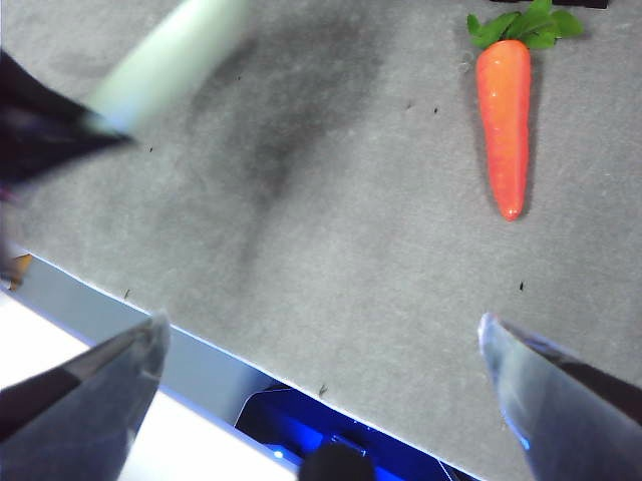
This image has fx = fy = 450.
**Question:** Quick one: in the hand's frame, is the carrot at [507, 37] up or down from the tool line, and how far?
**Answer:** Up by 9.1 cm.

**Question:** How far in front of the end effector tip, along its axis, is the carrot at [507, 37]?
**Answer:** Approx. 27.2 cm.

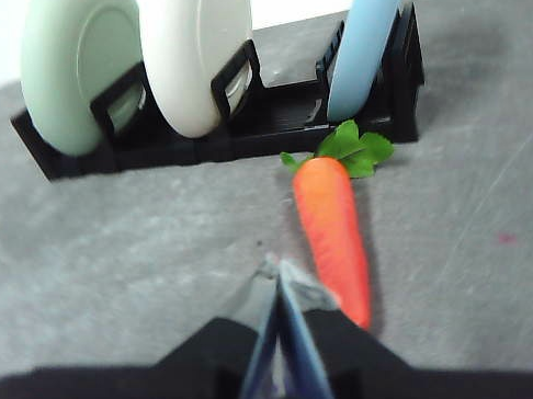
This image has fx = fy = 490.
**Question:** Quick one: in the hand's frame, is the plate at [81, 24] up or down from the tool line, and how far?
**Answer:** Up by 3.9 cm.

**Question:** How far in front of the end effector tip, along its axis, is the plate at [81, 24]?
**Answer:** Approx. 34.1 cm.

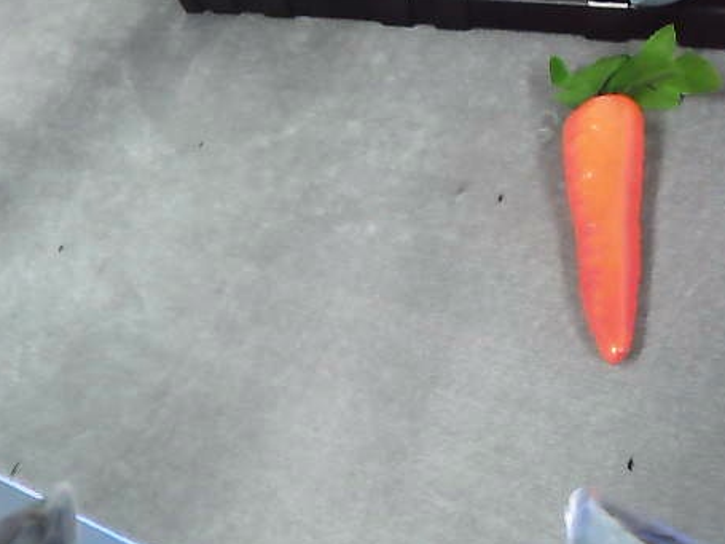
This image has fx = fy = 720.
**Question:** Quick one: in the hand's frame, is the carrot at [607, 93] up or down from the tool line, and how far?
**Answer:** Up by 7.1 cm.

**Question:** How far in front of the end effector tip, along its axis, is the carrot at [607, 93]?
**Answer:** Approx. 28.8 cm.

